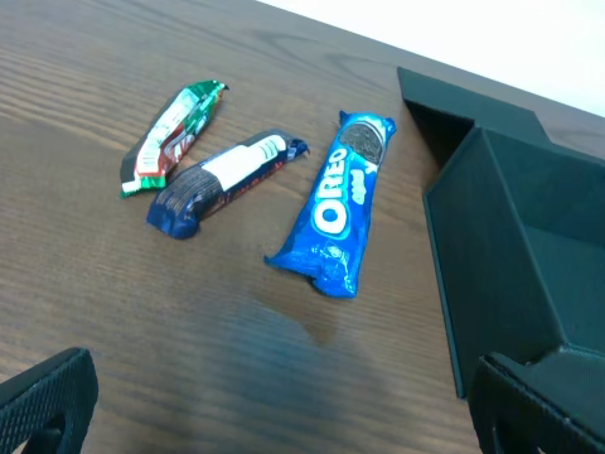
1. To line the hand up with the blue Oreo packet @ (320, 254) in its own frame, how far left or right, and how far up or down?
Right by 2.5 cm, then down by 5.1 cm.
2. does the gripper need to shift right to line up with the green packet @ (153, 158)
No.
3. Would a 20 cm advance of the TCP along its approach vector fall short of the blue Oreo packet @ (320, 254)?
No.
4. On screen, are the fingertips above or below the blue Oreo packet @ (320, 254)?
Below.
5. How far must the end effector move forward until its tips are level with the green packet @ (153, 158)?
18.8 cm.
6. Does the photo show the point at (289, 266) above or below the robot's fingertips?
Above.
